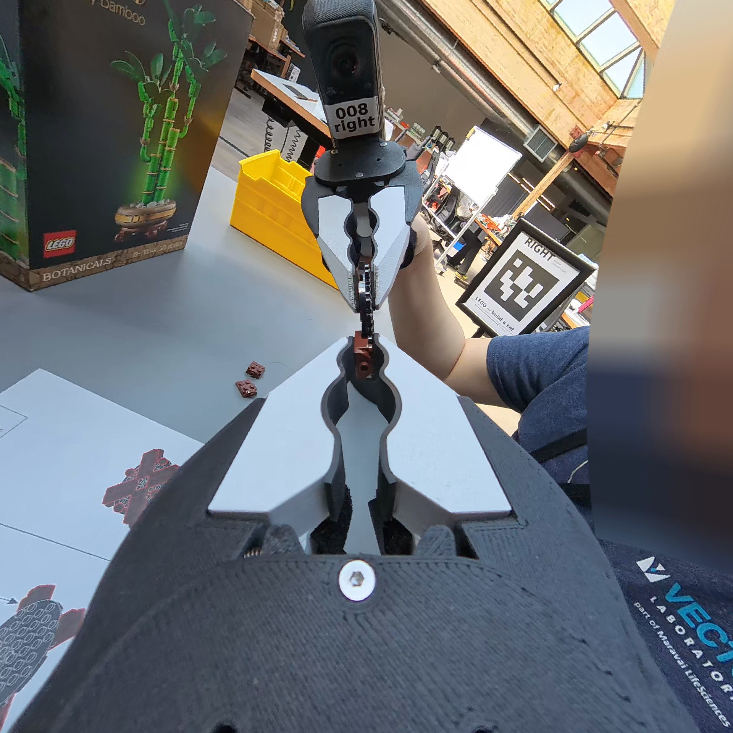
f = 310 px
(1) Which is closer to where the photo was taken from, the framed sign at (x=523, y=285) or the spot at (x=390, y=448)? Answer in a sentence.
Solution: Depth-wise, of the framed sign at (x=523, y=285) and the spot at (x=390, y=448), the nearer is the spot at (x=390, y=448).
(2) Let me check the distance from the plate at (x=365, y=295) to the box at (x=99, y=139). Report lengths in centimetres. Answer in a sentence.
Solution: A string stretched from the plate at (x=365, y=295) to the box at (x=99, y=139) would measure 25.9 cm.
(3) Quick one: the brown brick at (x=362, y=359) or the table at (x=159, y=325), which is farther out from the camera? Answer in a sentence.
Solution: When the table at (x=159, y=325) and the brown brick at (x=362, y=359) are compared by camera distance, the farther is the table.
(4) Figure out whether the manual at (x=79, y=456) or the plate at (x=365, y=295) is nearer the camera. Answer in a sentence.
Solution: Between the plate at (x=365, y=295) and the manual at (x=79, y=456), the one more in the foreground is the plate.
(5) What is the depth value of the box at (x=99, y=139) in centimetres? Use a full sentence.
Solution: The distance from the camera to the box at (x=99, y=139) comes out to 23.4 cm.
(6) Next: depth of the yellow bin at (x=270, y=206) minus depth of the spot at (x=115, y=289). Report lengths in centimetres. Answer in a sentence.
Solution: The range offset of the yellow bin at (x=270, y=206) beyond the spot at (x=115, y=289) is 18.2 cm.
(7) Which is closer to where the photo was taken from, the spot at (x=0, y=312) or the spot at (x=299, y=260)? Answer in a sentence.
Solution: When the spot at (x=0, y=312) and the spot at (x=299, y=260) are compared by distance to the camera, the closer is the spot at (x=0, y=312).
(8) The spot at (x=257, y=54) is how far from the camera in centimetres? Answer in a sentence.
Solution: The distance between the lens and the spot at (x=257, y=54) is 445.2 cm.
